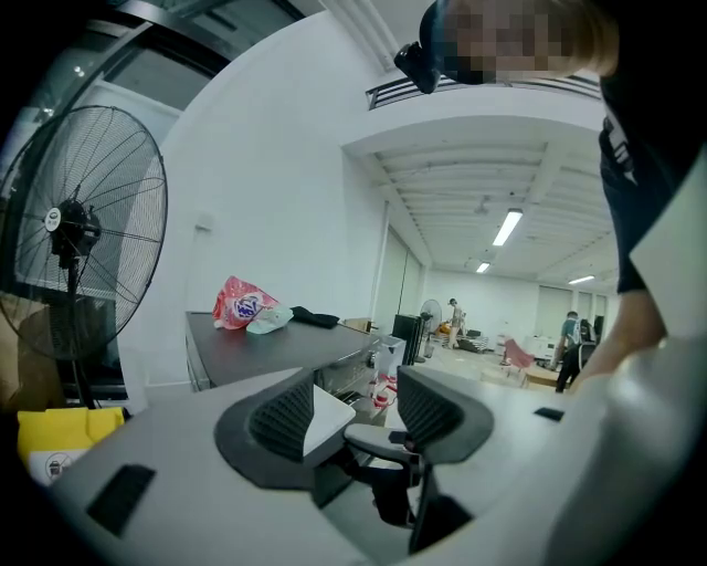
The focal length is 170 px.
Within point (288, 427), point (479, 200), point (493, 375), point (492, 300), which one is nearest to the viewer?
point (288, 427)

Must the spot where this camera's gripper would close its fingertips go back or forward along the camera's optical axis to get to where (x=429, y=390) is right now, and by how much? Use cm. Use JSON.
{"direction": "back", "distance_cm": 4.4}

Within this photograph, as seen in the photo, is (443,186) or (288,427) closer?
(288,427)

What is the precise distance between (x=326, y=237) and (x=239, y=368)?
1322 mm

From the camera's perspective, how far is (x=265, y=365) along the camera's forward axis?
300mm

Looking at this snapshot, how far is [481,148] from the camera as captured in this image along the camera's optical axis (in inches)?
47.96

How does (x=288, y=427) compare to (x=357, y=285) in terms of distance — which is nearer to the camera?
(x=288, y=427)

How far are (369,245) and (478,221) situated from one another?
7.269 ft

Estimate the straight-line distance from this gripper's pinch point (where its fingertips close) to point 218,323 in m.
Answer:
0.521

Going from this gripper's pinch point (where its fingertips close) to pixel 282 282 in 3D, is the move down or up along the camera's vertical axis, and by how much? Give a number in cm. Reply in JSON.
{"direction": "up", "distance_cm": 6.4}

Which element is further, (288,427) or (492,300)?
(492,300)

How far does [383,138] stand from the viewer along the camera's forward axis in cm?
127.3

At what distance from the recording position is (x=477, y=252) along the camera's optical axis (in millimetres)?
3770

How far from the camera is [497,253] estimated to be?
129.17 inches

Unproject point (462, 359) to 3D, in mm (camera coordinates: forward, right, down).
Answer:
(3345, 2541, 1802)

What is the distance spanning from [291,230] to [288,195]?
0.849 ft

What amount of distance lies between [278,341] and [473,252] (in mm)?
4922

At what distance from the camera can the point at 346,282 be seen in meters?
1.778

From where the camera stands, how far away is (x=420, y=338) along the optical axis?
9.018ft

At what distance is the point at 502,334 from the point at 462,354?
1569mm

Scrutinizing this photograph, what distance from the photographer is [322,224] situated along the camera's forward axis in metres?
1.381

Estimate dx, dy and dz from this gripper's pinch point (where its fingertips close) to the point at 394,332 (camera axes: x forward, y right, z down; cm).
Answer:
(258.7, 66.4, 76.1)

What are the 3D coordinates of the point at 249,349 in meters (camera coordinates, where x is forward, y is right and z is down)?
(0.345, -0.254, 0.158)

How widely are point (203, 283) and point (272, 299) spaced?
51.0 centimetres

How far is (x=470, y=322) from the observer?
4.314 meters

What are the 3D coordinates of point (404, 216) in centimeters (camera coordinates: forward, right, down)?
(297.5, 95.1, -129.6)

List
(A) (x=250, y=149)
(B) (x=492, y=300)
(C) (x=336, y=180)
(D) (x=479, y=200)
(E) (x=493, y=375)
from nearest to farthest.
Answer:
(A) (x=250, y=149)
(C) (x=336, y=180)
(D) (x=479, y=200)
(E) (x=493, y=375)
(B) (x=492, y=300)
